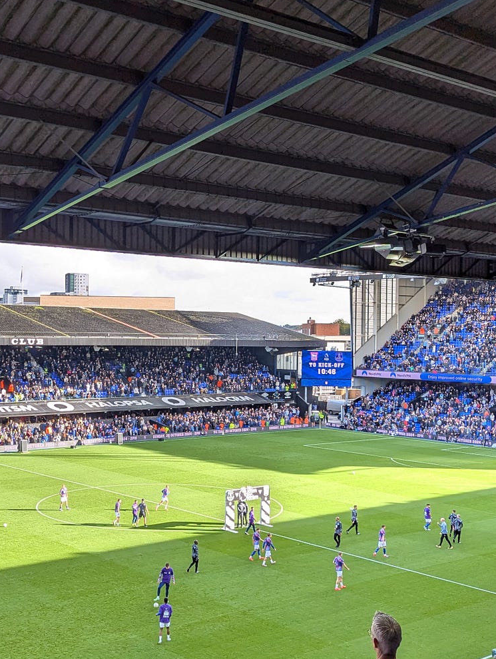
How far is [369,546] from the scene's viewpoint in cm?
2892

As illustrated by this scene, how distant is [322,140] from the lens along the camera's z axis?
14.1m

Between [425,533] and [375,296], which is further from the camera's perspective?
[375,296]

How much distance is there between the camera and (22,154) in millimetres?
12509

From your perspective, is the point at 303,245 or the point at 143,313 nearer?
the point at 303,245

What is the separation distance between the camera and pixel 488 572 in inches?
1025

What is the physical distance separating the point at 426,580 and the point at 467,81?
1780 cm

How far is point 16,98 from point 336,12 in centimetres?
443

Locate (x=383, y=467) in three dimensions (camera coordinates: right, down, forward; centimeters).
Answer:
(767, 789, 4812)

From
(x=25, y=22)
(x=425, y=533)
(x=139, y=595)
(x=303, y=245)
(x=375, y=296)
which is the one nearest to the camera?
(x=25, y=22)

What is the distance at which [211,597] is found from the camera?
2251 cm

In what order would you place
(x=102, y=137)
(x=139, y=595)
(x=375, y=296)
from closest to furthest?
1. (x=102, y=137)
2. (x=139, y=595)
3. (x=375, y=296)

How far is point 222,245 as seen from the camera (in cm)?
1801

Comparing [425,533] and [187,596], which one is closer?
[187,596]

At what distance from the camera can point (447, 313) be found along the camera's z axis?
74413mm

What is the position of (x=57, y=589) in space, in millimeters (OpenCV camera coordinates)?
(-5288, 7205, 22792)

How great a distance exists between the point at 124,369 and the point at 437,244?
48230 mm

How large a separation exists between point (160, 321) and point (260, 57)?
60.9 meters

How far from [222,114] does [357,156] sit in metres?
4.12

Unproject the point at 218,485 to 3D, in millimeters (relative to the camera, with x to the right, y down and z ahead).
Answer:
(-1490, 7595, 40511)

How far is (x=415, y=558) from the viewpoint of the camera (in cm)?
2746

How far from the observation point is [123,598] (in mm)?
22139

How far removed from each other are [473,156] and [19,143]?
8.34 m
